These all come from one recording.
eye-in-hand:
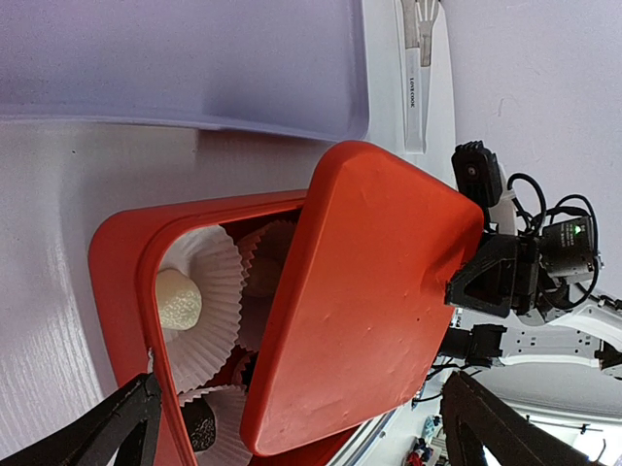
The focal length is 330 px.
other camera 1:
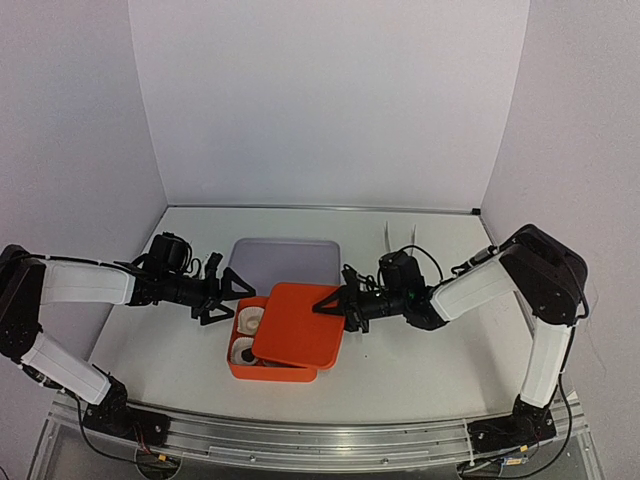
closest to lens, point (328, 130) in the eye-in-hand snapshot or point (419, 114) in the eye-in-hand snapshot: point (328, 130) in the eye-in-hand snapshot
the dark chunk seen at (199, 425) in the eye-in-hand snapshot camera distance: 15.6 centimeters
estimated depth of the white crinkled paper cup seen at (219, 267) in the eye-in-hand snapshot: 15.8 centimeters
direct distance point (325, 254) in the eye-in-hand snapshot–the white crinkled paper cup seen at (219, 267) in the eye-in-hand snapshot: 5.4 centimeters
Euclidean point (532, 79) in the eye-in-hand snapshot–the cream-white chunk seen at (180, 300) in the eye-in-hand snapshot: 81.1 centimeters
